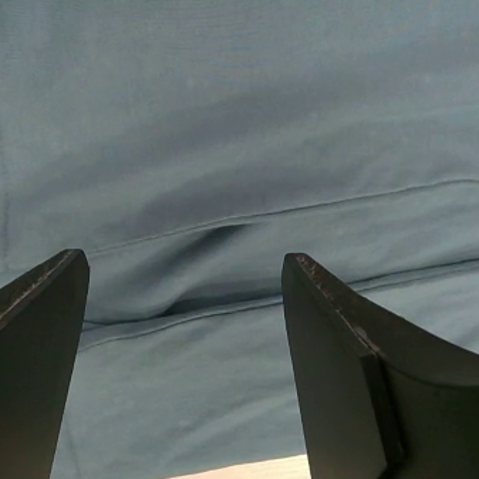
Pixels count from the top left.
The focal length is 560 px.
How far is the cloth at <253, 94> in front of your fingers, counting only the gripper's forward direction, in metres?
Around 0.097 metres to go.

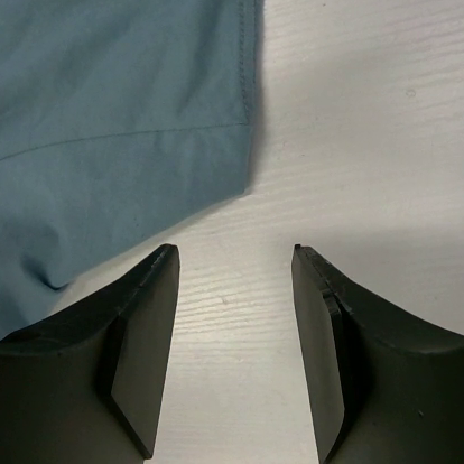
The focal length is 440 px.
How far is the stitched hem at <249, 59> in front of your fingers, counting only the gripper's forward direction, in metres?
Around 0.087 metres to go.

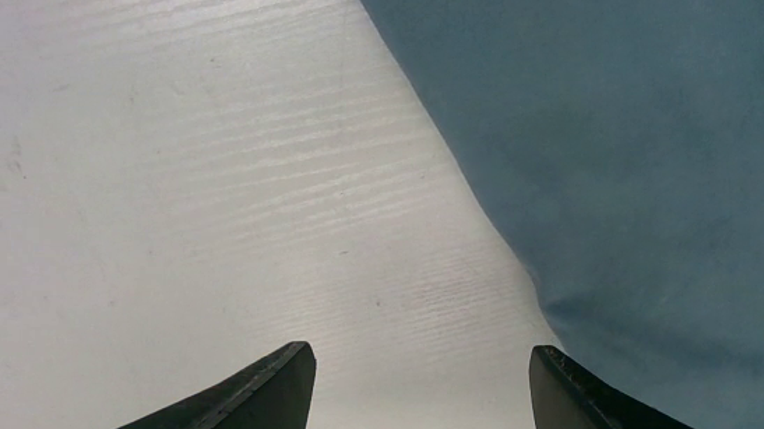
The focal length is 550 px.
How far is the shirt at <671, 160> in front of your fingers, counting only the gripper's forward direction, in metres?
Around 0.091 metres to go.

